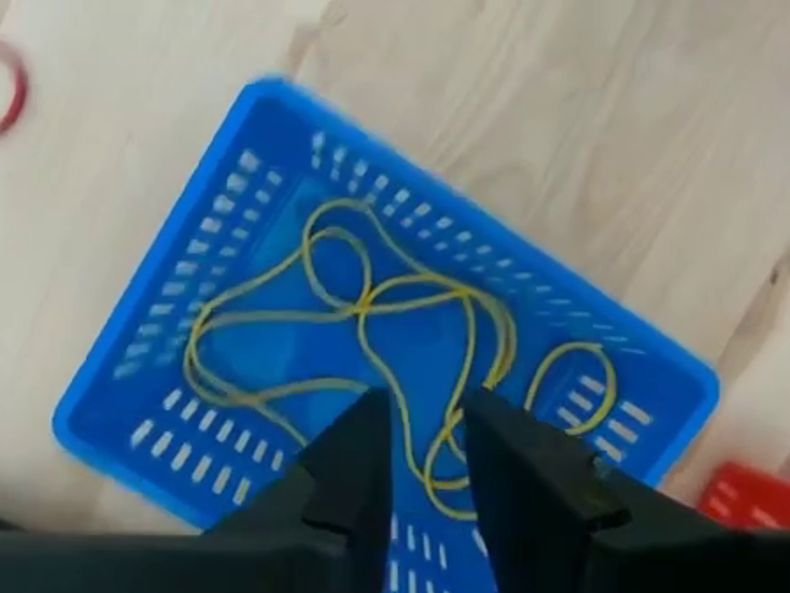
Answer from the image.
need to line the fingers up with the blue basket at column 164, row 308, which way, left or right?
Left
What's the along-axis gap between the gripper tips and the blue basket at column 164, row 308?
6.1 centimetres
